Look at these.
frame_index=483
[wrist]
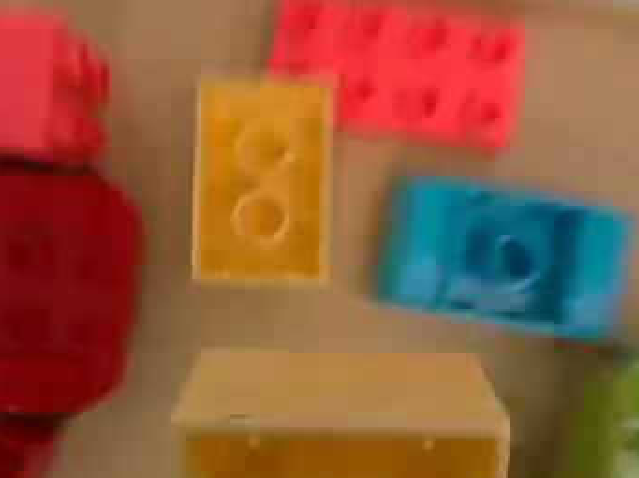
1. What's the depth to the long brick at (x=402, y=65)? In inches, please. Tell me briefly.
About 7.4 inches.
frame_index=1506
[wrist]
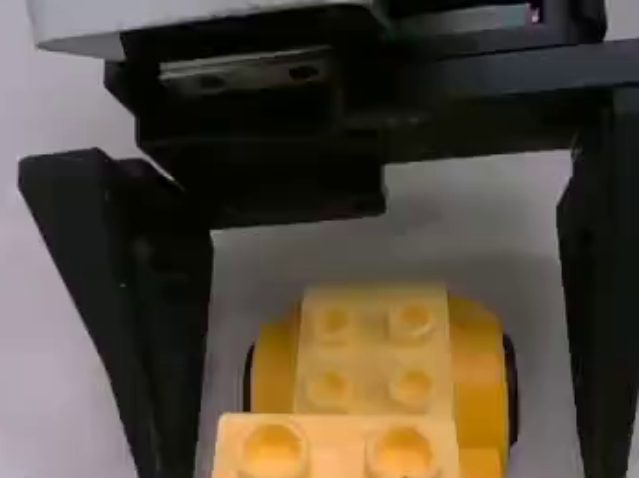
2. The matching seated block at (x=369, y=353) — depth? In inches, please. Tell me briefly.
Approximately 5.7 inches.
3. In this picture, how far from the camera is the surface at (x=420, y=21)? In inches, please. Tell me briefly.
Approximately 5.5 inches.
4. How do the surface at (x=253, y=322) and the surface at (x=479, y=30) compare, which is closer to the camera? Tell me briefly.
The surface at (x=479, y=30), I think.
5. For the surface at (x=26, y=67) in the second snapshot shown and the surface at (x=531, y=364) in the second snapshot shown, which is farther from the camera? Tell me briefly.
That's the surface at (x=26, y=67) in the second snapshot shown.
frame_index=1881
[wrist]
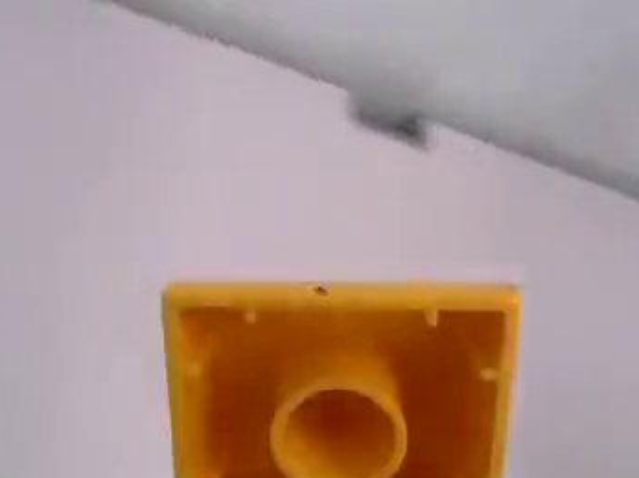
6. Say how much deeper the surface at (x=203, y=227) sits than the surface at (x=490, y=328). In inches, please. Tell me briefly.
Approximately 12.6 inches.
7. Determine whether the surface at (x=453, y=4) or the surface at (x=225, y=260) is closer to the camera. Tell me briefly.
The surface at (x=225, y=260) is closer.
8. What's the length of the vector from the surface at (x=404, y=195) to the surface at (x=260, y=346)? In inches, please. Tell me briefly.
16.3 inches
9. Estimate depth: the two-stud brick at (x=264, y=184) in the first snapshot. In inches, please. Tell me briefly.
It's about 6.9 inches away.
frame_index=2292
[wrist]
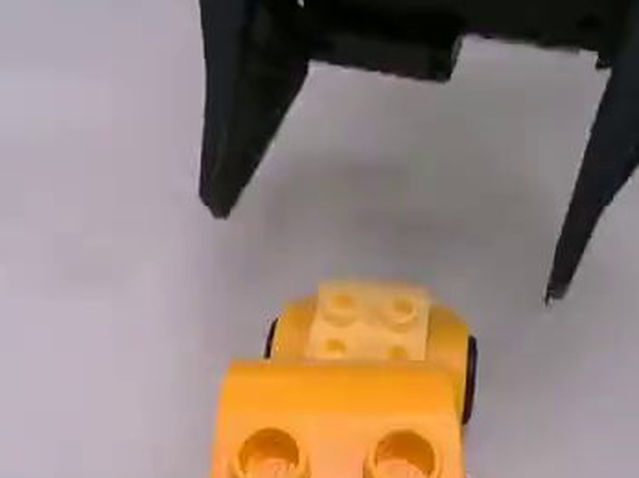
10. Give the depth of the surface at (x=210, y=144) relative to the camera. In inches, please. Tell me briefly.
I'd say 7.8 inches.
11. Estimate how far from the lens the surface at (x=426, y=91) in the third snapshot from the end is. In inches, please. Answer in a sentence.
The camera is 5.3 inches from the surface at (x=426, y=91) in the third snapshot from the end.
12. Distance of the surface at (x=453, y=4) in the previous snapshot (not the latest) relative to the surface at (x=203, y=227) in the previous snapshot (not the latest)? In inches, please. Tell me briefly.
It's about 9.0 inches.
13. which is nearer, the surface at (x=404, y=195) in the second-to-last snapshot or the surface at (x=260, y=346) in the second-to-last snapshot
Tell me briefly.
the surface at (x=260, y=346) in the second-to-last snapshot
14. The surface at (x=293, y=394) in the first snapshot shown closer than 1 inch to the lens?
no
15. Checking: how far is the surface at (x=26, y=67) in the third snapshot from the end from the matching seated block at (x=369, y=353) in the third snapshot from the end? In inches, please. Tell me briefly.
It comes to 9.6 inches.
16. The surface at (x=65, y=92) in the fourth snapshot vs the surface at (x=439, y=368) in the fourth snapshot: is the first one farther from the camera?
yes
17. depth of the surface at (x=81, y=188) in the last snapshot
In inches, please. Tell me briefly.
Depth: 12.1 inches.
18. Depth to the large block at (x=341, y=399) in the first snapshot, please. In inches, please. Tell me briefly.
2.9 inches, roughly.
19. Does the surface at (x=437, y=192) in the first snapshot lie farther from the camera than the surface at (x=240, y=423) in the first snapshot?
yes
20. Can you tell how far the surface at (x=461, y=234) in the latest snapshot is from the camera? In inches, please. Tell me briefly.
Roughly 11.0 inches.
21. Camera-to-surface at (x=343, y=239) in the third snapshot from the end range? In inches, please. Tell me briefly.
Somewhere near 8.9 inches.
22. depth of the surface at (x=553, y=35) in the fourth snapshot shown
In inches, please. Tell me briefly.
Somewhere near 8.5 inches.
